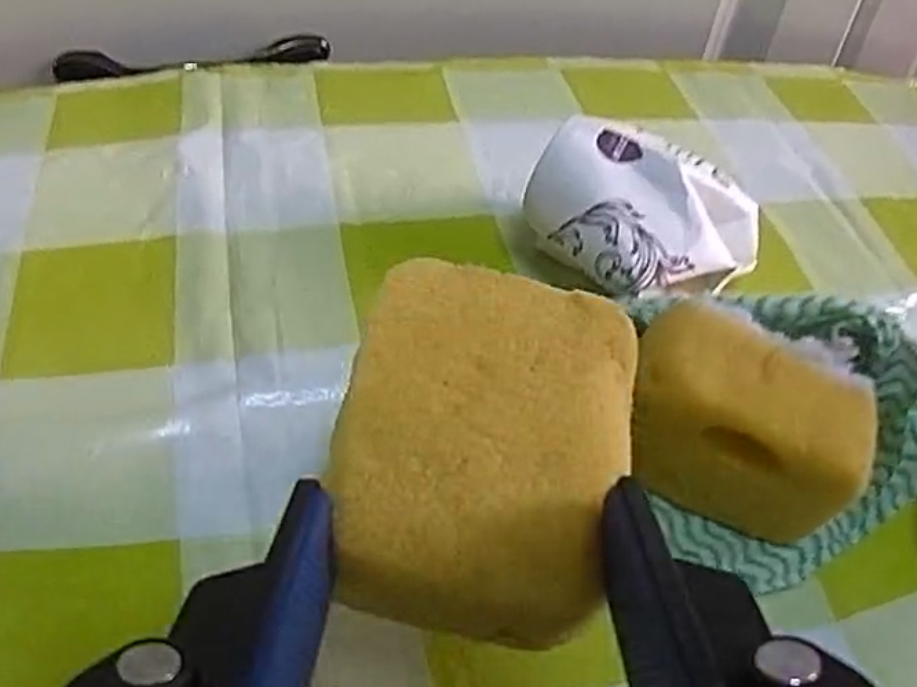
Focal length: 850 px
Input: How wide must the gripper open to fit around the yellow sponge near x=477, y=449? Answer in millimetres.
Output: 44 mm
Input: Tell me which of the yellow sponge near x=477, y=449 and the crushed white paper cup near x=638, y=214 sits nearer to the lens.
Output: the yellow sponge
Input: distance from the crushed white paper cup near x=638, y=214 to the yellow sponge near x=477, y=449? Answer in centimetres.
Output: 14.0 cm
